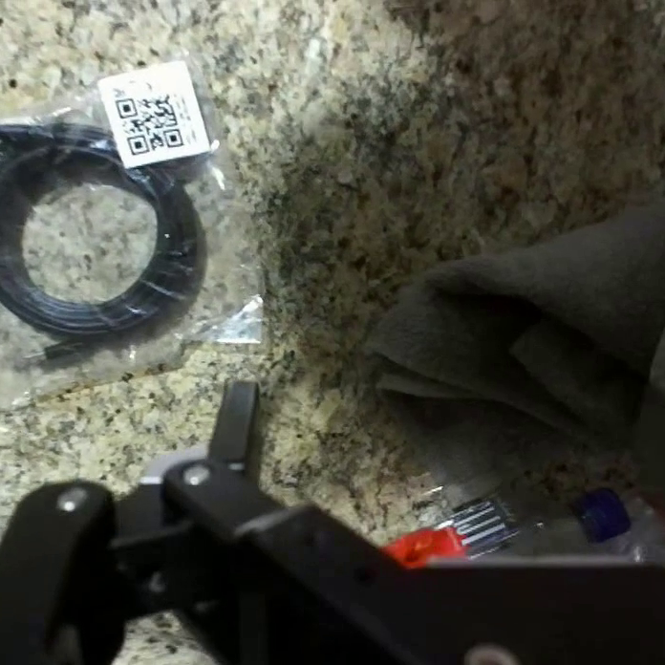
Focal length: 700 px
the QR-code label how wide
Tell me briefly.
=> Probably around 5.0 centimeters.
